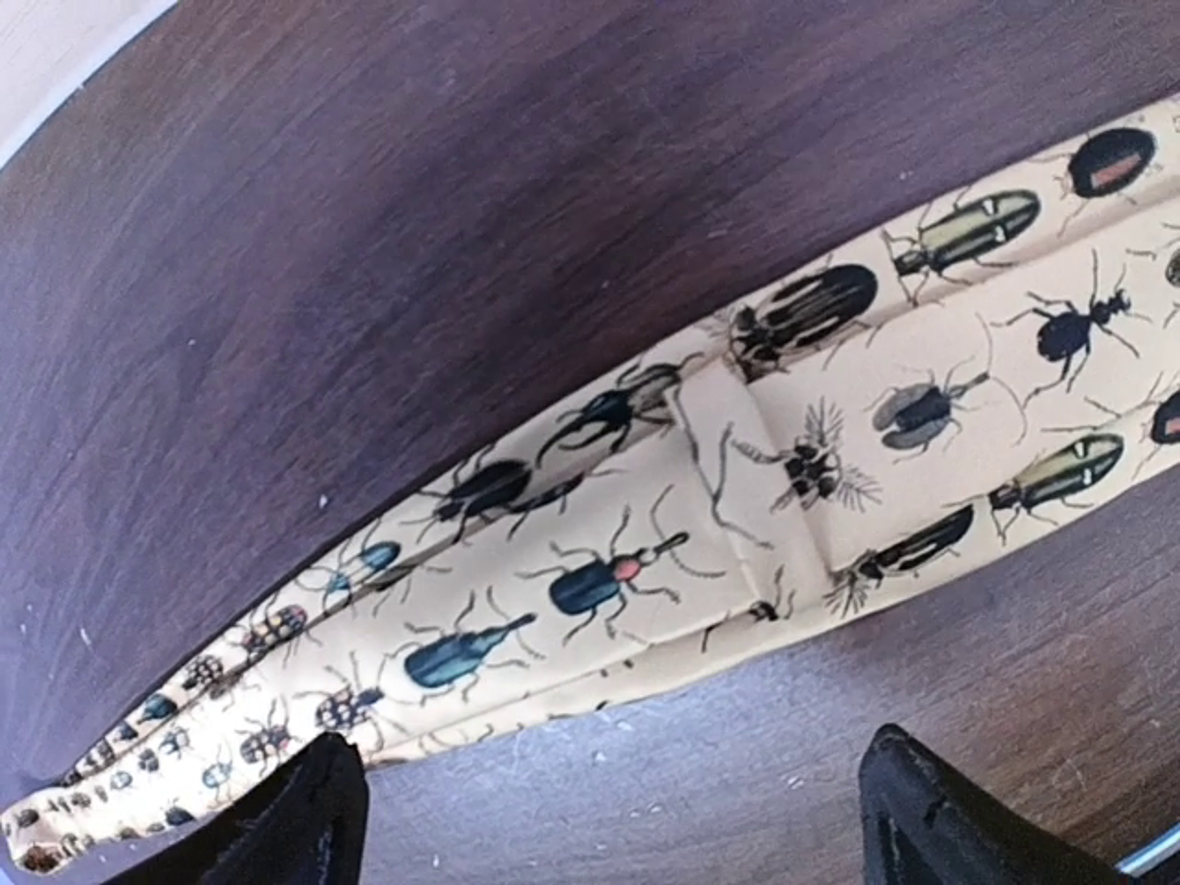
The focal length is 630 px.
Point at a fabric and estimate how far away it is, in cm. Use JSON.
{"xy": [932, 397], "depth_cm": 9.8}
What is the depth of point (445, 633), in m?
0.125
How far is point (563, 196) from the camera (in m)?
0.112
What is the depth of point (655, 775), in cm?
13.6
